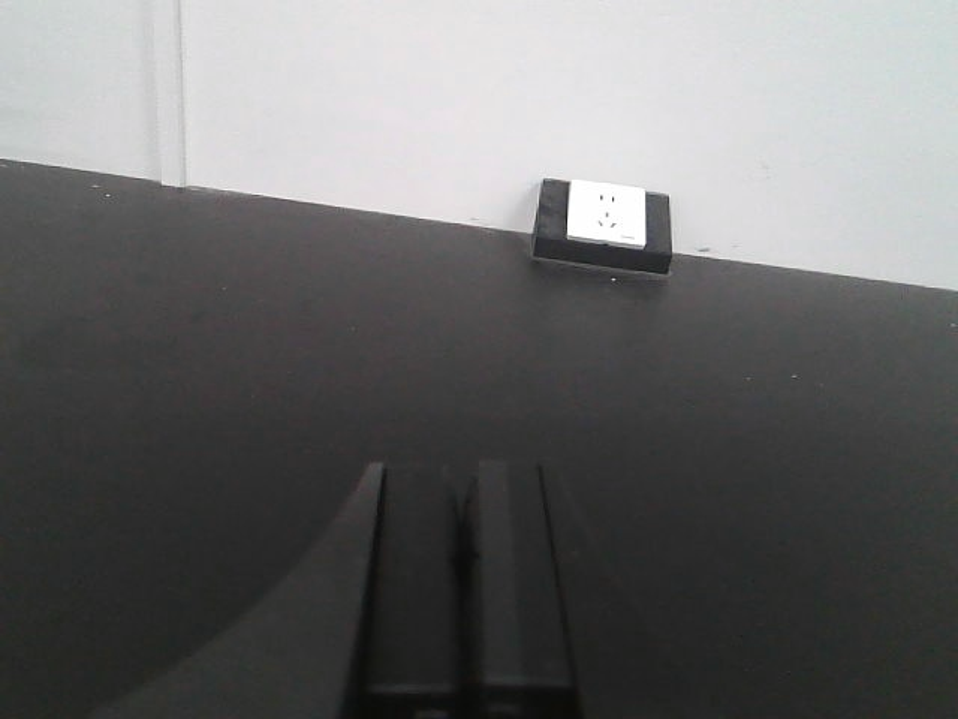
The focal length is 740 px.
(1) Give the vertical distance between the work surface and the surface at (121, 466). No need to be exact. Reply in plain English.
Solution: Its height is 0 centimeters.
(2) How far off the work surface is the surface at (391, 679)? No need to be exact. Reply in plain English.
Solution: It's 19 centimeters up.
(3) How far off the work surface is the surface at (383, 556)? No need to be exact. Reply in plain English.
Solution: It's 19 centimeters up.
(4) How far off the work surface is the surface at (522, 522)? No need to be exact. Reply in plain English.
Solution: It's 19 centimeters up.
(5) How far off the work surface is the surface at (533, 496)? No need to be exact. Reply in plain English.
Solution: It's 19 centimeters up.
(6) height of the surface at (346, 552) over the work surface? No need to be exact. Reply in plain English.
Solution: Its height is 19 centimeters.
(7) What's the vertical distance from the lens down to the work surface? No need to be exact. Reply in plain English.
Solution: It's 26 centimeters up.
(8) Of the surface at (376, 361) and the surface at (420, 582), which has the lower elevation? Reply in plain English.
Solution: It's the surface at (376, 361).
